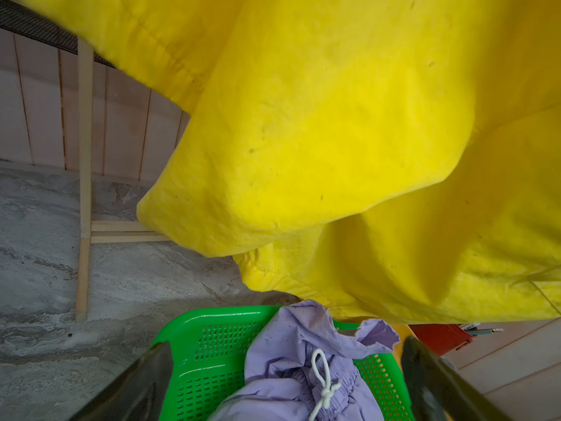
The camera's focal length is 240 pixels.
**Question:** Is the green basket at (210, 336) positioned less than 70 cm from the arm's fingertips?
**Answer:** yes

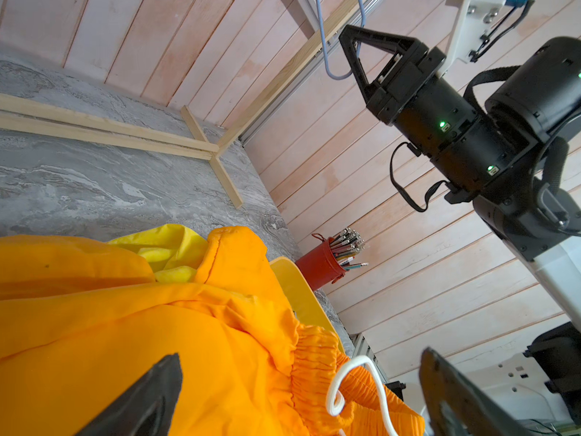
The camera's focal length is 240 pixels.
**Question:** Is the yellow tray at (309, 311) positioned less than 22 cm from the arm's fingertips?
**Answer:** no

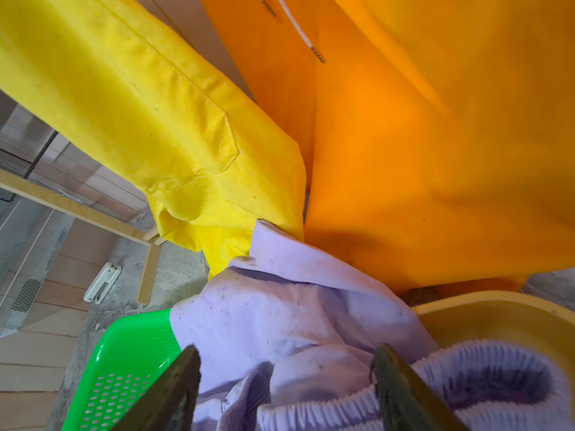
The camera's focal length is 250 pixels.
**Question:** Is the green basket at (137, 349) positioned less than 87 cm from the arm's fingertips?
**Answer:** yes

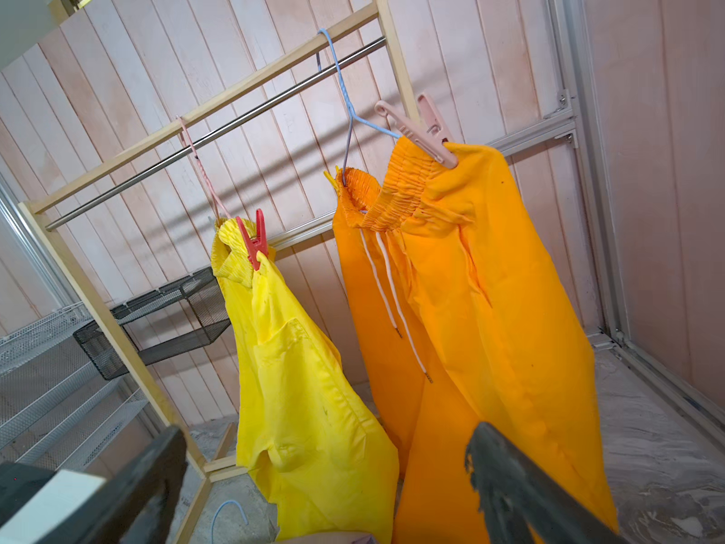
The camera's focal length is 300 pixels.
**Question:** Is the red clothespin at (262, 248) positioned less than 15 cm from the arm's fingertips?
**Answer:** no

